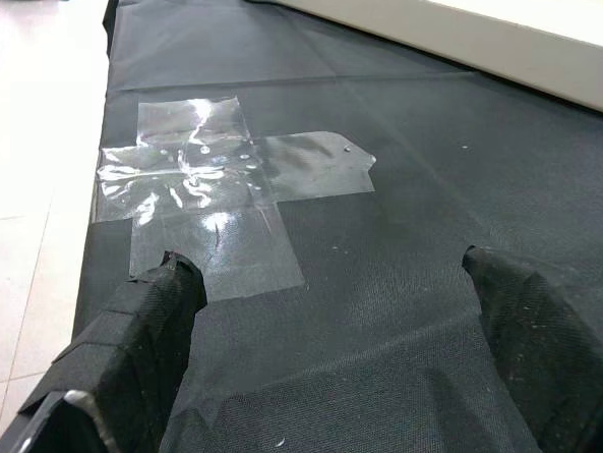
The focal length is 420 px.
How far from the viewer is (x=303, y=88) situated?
279mm

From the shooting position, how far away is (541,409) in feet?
0.24

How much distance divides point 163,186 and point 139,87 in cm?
11.3

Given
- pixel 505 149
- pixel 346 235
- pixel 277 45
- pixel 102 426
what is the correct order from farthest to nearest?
pixel 277 45
pixel 505 149
pixel 346 235
pixel 102 426

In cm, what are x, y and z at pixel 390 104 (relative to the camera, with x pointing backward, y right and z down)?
(-26.7, 5.7, -7.8)

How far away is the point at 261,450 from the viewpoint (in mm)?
106

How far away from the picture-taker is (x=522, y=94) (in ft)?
0.95

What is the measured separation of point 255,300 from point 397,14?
303 mm

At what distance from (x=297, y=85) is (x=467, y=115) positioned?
0.11 metres

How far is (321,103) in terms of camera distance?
262 millimetres

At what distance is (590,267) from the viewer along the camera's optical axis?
0.16 m

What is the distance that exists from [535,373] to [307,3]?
1.301ft

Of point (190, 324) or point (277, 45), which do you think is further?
point (277, 45)

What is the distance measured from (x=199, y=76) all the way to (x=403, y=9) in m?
0.18

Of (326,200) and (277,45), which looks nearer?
(326,200)

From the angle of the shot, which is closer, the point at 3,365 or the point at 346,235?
the point at 346,235

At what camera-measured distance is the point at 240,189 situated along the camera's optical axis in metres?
0.19

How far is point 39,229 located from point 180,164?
44.98 inches

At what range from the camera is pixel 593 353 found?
0.06 meters

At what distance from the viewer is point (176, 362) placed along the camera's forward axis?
0.286 feet

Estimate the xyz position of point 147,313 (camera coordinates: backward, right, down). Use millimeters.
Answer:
(-75, -27, 15)

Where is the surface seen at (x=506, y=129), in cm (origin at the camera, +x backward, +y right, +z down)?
(-24.8, 12.3, -5.8)

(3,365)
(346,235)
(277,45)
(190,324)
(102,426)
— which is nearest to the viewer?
(102,426)
